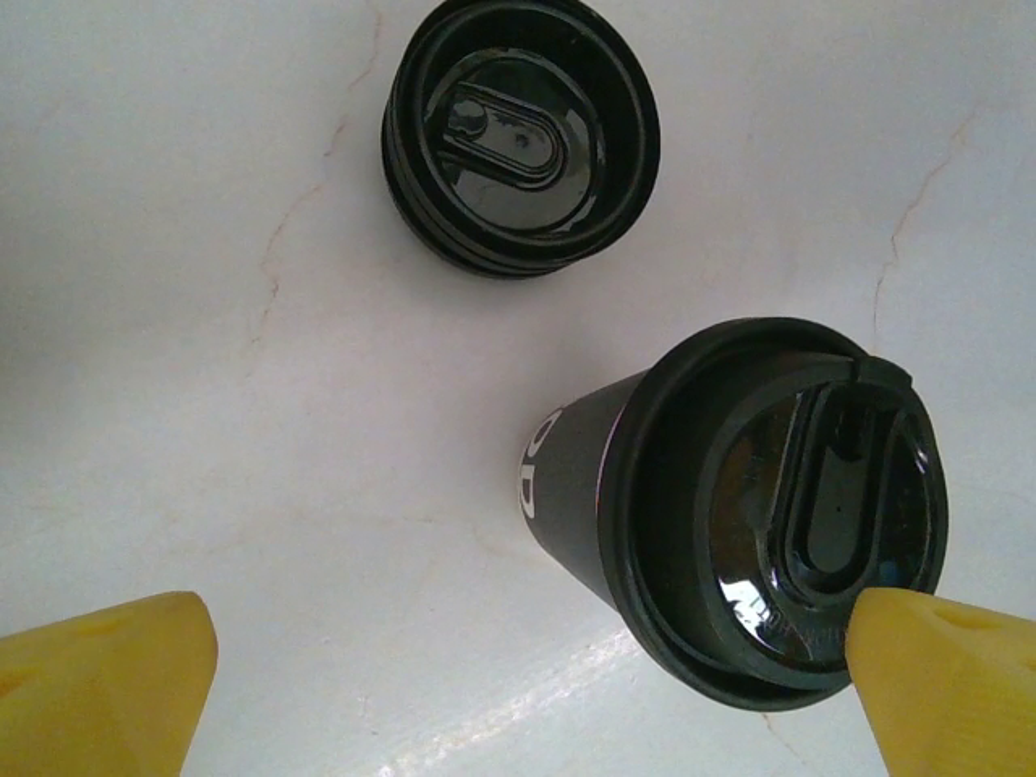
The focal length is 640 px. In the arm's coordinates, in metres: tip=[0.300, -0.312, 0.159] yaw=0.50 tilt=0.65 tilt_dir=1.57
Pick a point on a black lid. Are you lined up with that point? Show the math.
Black lid: pixel (520, 133)
Going straight down, the gripper lands at: (392, 531)
Error right in the image ≈ 0.036 m
Error up in the image ≈ 0.134 m
Image right, in the arm's axes = (cos(yaw), sin(yaw)) = (cos(0.50), sin(0.50)) = (0.878, 0.479)
Image up, in the arm's axes = (-sin(yaw), cos(yaw)) = (-0.479, 0.878)
Move = error right × image right + error up × image up = 0.036 × (0.878, 0.479) + 0.134 × (-0.479, 0.878) = (-0.033, 0.135) m
New position = tip + move = (0.300, -0.312) + (-0.033, 0.135) = (0.267, -0.177) m
Distance to move = √((-0.033)² + 0.135²) = 0.139 m
Lined up (within 0.02 m)? 0.139 ≥ 0.02, so no
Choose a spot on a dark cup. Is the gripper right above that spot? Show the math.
Dark cup: pixel (753, 481)
Going straight down, the gripper lands at: (392, 531)
Error right in the image ≈ 0.054 m
Error up in the image ≈ 0.020 m
Image right, in the arm's axes = (cos(yaw), sin(yaw)) = (cos(0.50), sin(0.50)) = (0.878, 0.479)
Image up, in the arm's axes = (-sin(yaw), cos(yaw)) = (-0.479, 0.878)
Move = error right × image right + error up × image up = 0.054 × (0.878, 0.479) + 0.020 × (-0.479, 0.878) = (0.038, 0.043) m
New position = tip + move = (0.300, -0.312) + (0.038, 0.043) = (0.338, -0.269) m
Distance to move = √(0.038² + 0.043²) = 0.057 m
Lined up (within 0.02 m)? 0.057 ≥ 0.02, so no
